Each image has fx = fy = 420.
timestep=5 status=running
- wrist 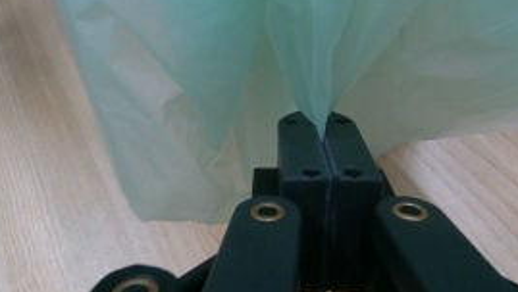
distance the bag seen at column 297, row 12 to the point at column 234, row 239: 5 cm
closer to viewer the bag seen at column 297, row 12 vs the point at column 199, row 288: the point at column 199, row 288
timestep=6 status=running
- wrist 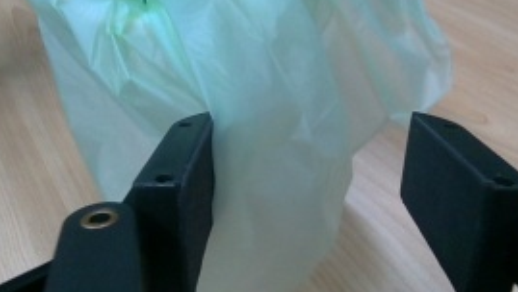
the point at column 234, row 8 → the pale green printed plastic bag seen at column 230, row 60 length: 2 cm
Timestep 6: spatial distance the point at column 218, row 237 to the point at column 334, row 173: 5 cm
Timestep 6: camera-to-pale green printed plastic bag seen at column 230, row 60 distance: 12 cm
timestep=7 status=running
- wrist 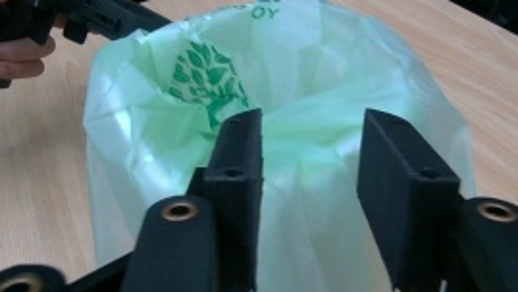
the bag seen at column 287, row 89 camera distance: 23 cm
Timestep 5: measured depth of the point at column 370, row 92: 15 cm
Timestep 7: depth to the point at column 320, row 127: 17 cm
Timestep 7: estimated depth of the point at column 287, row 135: 17 cm
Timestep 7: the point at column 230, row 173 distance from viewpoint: 8 cm
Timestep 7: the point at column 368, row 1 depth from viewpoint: 56 cm
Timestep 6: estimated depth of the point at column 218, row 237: 13 cm
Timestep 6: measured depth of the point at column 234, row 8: 13 cm
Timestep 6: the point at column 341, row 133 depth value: 14 cm
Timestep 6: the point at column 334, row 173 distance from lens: 15 cm
